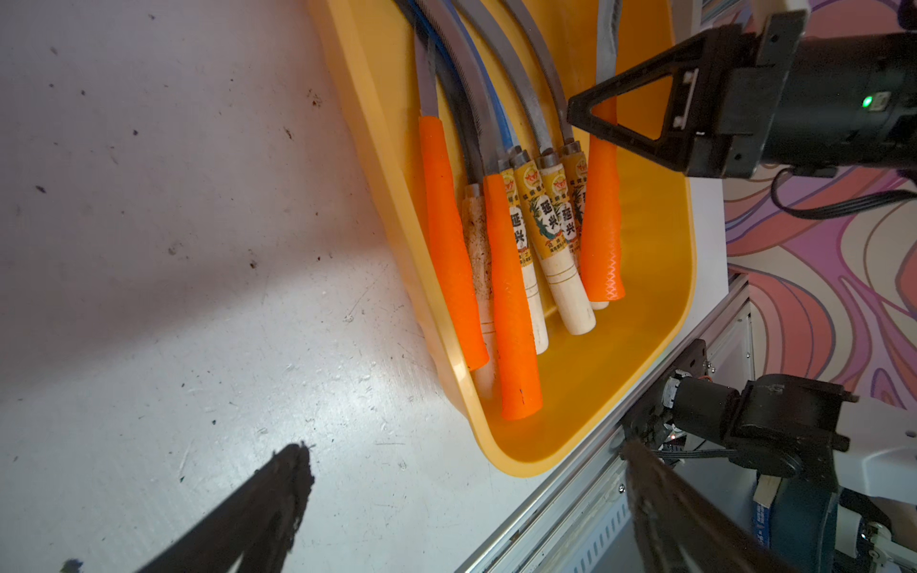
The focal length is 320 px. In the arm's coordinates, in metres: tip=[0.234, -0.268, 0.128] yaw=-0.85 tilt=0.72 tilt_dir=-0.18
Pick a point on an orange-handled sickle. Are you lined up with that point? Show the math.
Orange-handled sickle: at (601, 218)
Where the gripper would land if lowered straight down: (349, 366)
Offset right in the image ≈ 0.170 m
Offset up in the image ≈ 0.088 m
Image right, in the arm's axes = (cos(yaw), sin(yaw)) = (cos(-0.85), sin(-0.85)) = (0.660, -0.751)
Image up, in the arm's axes = (-sin(yaw), cos(yaw)) = (0.751, 0.660)
Move = offset right × image right + offset up × image up = 0.170 × (0.660, -0.751) + 0.088 × (0.751, 0.660) = (0.178, -0.070) m
Target = tip + move = (0.234, -0.268) + (0.178, -0.070) = (0.412, -0.338) m
Length of the move = √(0.178² + (-0.070)²) = 0.191 m
Lined up (within 0.02 m)? 0.191 ≥ 0.02, so no
